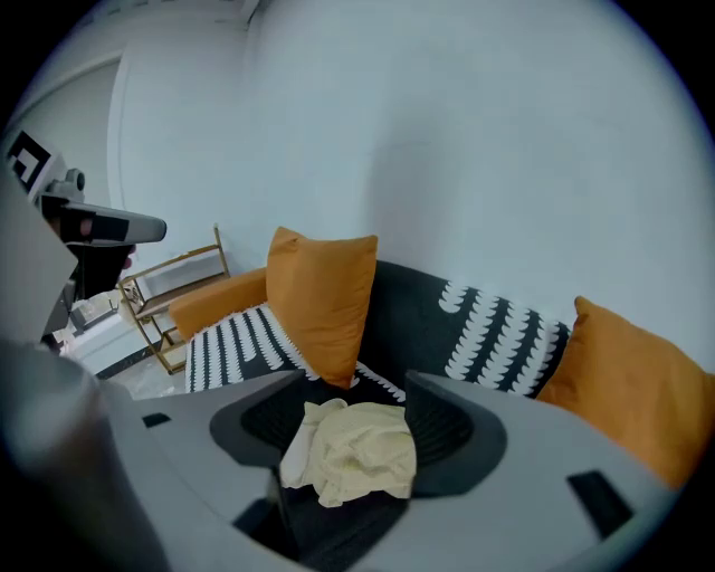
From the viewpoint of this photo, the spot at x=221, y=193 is 1000 mm away.
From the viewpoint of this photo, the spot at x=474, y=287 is 328 mm away.
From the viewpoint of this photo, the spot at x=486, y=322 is 289 mm away.
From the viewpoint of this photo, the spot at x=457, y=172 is 296 mm away.
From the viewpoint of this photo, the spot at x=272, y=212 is 733 mm away.
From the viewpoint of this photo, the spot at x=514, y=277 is 271 mm away.
